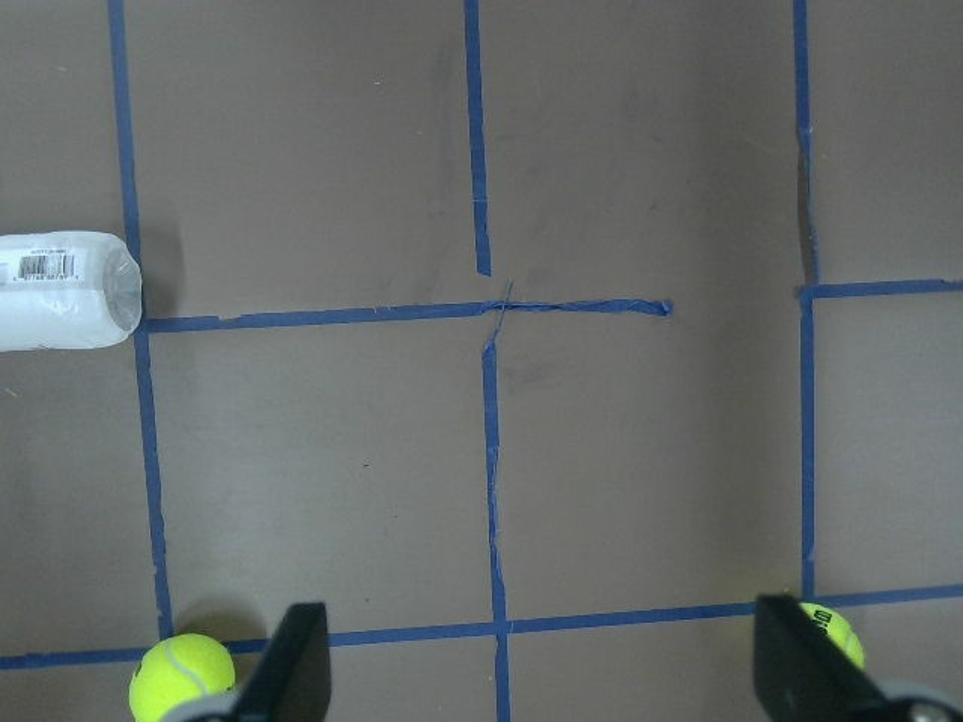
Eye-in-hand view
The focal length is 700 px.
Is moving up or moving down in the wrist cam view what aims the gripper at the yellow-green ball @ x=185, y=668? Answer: down
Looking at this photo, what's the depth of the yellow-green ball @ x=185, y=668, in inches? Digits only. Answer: 18.1
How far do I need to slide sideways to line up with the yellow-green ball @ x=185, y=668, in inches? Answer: left 8.3
